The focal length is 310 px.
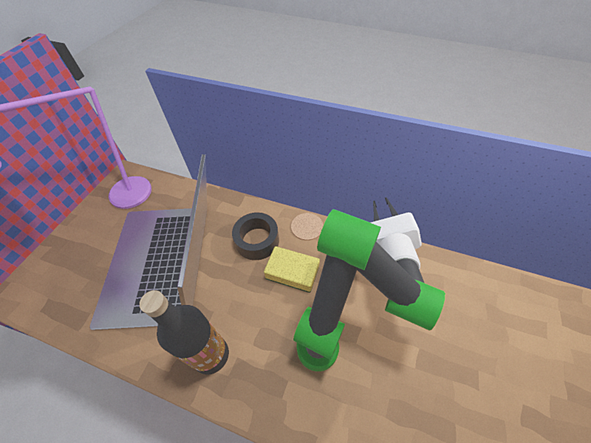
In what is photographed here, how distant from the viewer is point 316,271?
0.722 metres

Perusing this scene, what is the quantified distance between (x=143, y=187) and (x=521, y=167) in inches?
40.68

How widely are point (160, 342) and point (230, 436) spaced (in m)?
0.891

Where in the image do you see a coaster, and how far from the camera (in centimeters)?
(306, 227), 82.0 centimeters

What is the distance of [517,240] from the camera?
3.315 ft

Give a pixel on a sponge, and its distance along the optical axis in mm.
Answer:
[292,269], 712 mm

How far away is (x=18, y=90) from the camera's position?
26.79 inches

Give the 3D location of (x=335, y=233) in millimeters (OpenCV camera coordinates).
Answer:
(54, 16, 414)

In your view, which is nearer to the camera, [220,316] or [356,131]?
[220,316]

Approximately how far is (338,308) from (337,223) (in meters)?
0.147

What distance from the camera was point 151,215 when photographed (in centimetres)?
84.9

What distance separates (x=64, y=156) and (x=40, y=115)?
11.5cm

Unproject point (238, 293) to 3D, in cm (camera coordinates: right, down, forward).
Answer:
(-13.1, 16.7, 72.3)

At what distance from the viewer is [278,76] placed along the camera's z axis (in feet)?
8.260

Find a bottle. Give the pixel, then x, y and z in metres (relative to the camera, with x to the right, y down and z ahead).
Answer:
(186,334), at (-0.162, 0.168, 0.463)

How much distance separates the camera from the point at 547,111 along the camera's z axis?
215.4 centimetres

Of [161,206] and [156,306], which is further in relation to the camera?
[161,206]

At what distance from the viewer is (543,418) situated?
565mm

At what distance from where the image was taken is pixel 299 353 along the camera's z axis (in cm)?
61.1

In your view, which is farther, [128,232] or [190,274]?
[128,232]
